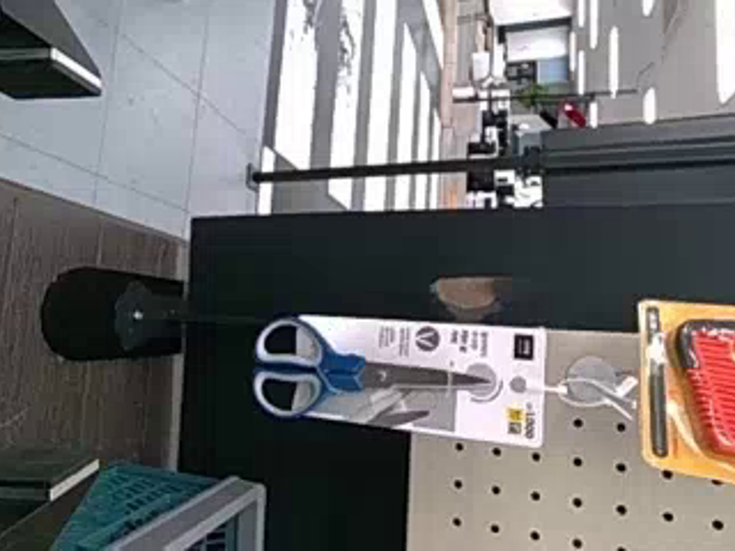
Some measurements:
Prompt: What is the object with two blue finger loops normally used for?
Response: Cutting things such as paper

Prompt: The spot at column 400, row 368: less than 73 cm from camera?
Response: Yes.

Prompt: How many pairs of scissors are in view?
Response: One

Prompt: What's the camera depth reading for the blue-handled scissors located at column 426, row 377? Give it in centimetres.
Response: About 33 cm.

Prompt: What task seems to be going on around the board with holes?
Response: Hanging up or taking down packaged items

Prompt: Distance of the pegboard located at column 476, row 510 from the lens? Give it in centimetres.
Response: About 40 cm.

